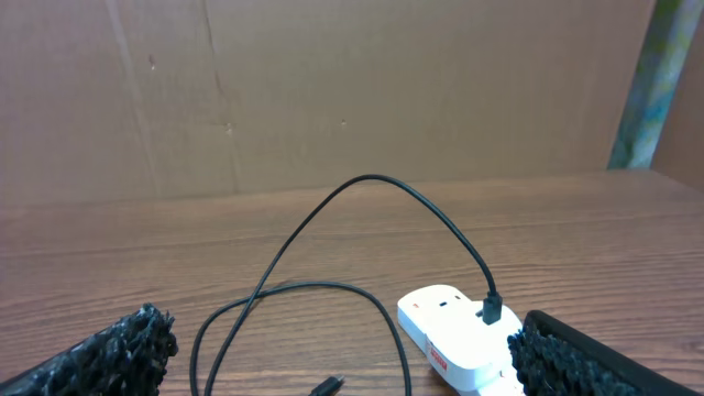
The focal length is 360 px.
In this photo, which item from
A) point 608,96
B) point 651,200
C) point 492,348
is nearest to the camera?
point 492,348

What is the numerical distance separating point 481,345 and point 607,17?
0.545m

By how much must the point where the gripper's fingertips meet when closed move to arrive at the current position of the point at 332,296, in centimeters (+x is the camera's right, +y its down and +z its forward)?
(-1.7, 7.0, 27.9)

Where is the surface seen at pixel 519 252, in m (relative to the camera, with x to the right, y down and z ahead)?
(0.201, 0.066, 0.419)

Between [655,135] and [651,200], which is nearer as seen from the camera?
[651,200]

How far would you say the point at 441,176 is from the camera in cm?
62.6

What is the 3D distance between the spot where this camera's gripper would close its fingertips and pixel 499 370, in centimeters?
19.9

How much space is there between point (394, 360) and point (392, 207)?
274mm

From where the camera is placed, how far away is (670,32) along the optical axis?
531mm

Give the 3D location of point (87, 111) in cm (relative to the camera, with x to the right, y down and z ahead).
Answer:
(-42.3, -13.7, 57.2)

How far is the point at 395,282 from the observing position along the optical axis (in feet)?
1.270

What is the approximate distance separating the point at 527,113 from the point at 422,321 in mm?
436

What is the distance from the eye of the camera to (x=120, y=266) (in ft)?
1.474

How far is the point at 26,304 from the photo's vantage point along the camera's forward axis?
39.6 cm

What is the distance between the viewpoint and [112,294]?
40.1cm

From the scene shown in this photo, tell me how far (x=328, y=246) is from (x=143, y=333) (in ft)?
1.243

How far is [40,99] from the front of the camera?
563mm

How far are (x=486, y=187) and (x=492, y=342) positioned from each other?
0.381 m

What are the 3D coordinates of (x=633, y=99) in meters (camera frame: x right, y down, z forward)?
(0.460, -0.157, 0.573)

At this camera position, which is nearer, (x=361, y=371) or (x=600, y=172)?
(x=361, y=371)

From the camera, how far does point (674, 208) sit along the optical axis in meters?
0.483

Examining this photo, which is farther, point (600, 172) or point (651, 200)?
point (600, 172)

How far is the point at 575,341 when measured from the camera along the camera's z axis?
0.244 ft

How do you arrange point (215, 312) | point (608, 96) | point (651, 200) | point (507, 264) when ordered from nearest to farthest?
point (215, 312) → point (507, 264) → point (651, 200) → point (608, 96)

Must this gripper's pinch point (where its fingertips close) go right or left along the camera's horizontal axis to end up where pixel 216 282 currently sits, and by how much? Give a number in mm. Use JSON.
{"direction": "left", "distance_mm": 152}

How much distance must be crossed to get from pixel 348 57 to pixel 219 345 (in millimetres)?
427

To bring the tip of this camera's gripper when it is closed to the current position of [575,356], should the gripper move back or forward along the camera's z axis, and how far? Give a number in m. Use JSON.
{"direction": "back", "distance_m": 0.022}
